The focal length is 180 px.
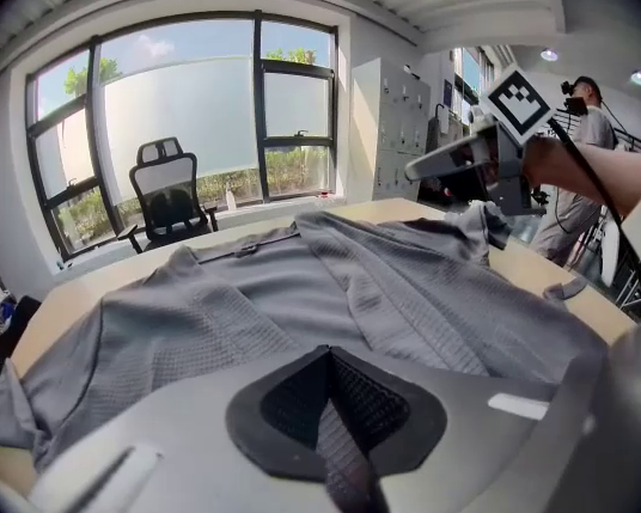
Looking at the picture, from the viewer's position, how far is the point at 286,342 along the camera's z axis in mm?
132

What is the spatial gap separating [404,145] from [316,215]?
1.973 metres

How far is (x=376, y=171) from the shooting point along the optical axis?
5.371ft

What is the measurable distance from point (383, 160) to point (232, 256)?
1.828 metres

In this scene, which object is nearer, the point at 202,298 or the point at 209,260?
the point at 202,298

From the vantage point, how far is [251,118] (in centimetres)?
153.8

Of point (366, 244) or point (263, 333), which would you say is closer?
point (263, 333)

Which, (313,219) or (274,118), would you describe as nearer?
(313,219)

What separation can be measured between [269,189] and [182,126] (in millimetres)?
1145

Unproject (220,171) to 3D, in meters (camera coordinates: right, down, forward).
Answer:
(-1.048, -0.894, 1.666)

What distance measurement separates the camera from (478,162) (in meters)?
0.149

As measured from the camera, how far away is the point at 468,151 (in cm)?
15.0

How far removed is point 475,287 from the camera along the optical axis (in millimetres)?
172

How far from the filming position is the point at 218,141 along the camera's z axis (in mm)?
1508

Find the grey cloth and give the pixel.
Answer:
[339,435]

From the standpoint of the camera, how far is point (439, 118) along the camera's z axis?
198.5cm

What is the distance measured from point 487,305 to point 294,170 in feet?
7.352

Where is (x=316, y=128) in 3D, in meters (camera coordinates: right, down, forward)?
(-0.056, -1.526, 1.892)
